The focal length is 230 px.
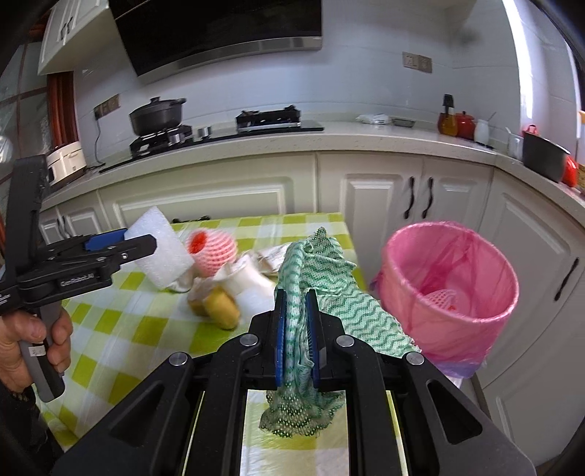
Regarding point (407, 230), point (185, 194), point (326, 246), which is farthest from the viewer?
point (185, 194)

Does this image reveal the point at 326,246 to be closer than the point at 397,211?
Yes

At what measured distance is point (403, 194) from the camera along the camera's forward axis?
56.9 centimetres

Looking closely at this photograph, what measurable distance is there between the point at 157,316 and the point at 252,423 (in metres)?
0.233

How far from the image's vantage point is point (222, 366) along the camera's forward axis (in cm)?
6.3

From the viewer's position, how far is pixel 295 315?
0.100 m

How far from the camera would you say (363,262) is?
2.292 feet

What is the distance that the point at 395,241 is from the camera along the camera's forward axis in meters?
0.337

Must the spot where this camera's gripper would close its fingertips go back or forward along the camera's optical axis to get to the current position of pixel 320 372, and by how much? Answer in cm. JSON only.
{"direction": "back", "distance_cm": 6.3}

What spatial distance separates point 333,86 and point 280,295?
1.085 m

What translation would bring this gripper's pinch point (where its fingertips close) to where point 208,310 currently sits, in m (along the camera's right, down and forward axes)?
(-0.114, 0.055, 0.146)

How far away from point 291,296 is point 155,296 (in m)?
0.356

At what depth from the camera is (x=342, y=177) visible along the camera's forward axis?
0.553m

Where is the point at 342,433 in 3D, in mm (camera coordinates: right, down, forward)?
(51, 199, 168)

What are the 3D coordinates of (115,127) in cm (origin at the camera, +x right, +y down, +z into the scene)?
(-108.3, -69.5, 91.5)

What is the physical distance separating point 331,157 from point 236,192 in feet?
0.857

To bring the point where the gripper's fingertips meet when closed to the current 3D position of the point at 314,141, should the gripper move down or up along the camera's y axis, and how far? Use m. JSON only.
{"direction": "up", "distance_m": 0.264}

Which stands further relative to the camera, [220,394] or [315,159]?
[315,159]

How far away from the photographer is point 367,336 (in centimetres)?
11.7

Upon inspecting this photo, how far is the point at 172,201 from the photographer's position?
0.588m

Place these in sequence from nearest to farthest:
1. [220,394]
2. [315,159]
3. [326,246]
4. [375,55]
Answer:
1. [220,394]
2. [326,246]
3. [315,159]
4. [375,55]

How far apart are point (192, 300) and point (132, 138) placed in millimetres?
1246

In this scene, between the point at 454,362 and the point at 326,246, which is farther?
the point at 454,362

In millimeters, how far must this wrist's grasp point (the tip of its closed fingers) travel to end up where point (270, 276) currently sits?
249

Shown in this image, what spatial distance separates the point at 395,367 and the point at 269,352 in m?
0.047

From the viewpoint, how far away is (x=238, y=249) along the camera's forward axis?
46.4 centimetres

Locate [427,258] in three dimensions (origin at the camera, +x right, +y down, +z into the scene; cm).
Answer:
(27.1, 3.3, 39.9)
